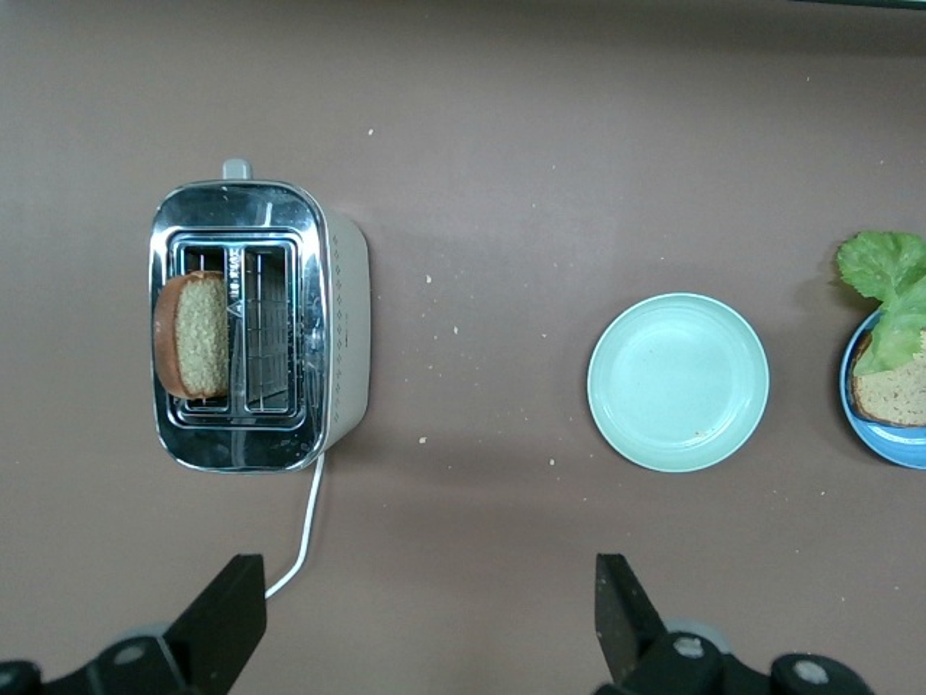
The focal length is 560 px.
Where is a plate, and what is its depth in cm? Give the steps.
Location: (680, 365)
Opposite edges: (588, 382), (767, 382)
Size in pixels = 767 - 588 = 179 px
Actual size ~ 19.8 cm
Distance = focal length * actual size / size in pixels = 560 * 19.8 / 179 = 61.9 cm
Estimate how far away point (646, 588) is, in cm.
65.7
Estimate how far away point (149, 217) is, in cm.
65.1
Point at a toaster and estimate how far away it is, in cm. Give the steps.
Location: (291, 259)
Opposite edges: (259, 180), (259, 471)
Size in pixels = 471 - 180 = 291 px
Actual size ~ 24.3 cm
Distance = focal length * actual size / size in pixels = 560 * 24.3 / 291 = 46.8 cm
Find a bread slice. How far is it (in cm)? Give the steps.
Location: (191, 322)
Opposite edges: (190, 272), (190, 398)
Size in pixels = 398 - 272 = 126 px
Actual size ~ 10.1 cm
Distance = focal length * actual size / size in pixels = 560 * 10.1 / 126 = 44.9 cm
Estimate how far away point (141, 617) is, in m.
0.686
